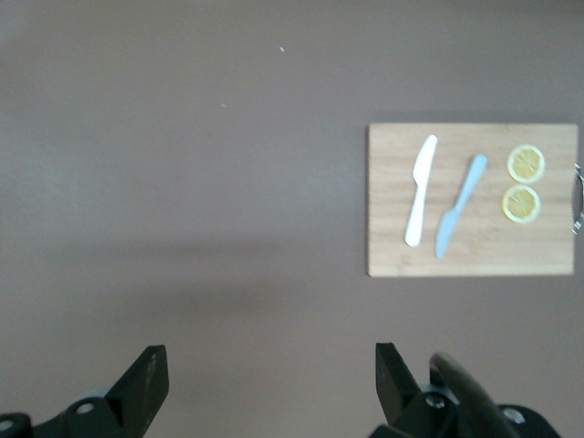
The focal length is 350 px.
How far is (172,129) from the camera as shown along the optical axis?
54.8 centimetres

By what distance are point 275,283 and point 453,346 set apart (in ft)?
1.004

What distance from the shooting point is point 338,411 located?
569 mm

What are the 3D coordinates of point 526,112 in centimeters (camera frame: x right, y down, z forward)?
(37.0, -17.2, 55.7)

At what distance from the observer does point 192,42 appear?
545mm

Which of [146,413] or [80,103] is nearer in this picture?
[146,413]

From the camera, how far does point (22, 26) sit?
21.24 inches

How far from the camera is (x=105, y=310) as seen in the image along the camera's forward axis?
0.557m

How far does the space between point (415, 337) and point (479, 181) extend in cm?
26.8

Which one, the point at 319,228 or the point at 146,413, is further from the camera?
the point at 319,228

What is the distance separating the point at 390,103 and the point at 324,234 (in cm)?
23.1

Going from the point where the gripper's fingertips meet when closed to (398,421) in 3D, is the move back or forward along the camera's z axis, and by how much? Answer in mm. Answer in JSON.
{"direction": "back", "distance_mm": 68}

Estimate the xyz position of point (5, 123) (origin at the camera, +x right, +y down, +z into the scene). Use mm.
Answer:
(-450, -151, 543)

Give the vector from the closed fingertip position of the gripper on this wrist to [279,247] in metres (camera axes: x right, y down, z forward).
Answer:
(-0.013, -0.017, 0.394)

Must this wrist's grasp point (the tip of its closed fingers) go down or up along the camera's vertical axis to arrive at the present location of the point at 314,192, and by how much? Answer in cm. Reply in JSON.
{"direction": "up", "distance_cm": 10.4}

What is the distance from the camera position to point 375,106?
21.75 inches

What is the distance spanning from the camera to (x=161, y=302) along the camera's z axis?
1.830 ft

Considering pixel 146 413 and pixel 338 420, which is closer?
pixel 146 413

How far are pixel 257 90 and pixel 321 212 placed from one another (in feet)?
0.701

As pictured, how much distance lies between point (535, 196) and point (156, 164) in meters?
0.599

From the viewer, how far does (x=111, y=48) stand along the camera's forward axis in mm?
543

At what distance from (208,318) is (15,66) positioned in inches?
19.41

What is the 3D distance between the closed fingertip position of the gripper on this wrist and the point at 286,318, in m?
0.410

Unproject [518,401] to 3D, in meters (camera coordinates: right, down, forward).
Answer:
(0.367, 0.297, 0.573)

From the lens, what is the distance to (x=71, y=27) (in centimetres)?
54.1
